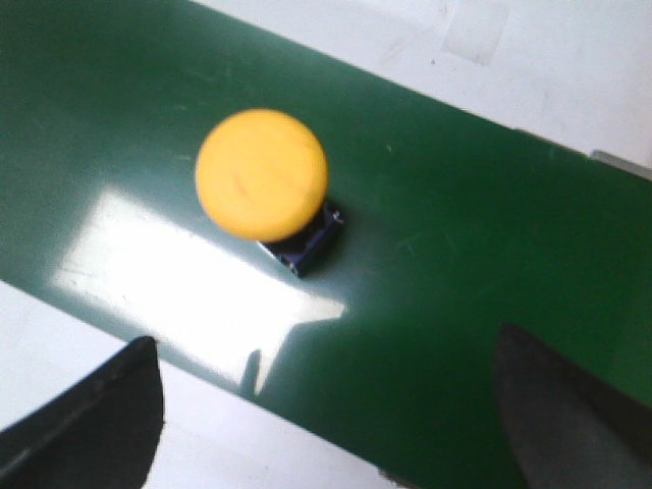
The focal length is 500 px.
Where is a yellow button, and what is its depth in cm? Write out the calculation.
Location: (262, 176)
Edges: (201, 144), (321, 204)
Span in the image = √((321 - 201)² + (204 - 144)²) = 134 px
Real span ≈ 3.6 cm
Depth = focal length · real span / span in the image = 500 · 3.6 / 134 = 13.4 cm
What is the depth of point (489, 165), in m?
0.214
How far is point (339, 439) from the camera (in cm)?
19.7
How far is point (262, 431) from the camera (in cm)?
26.6
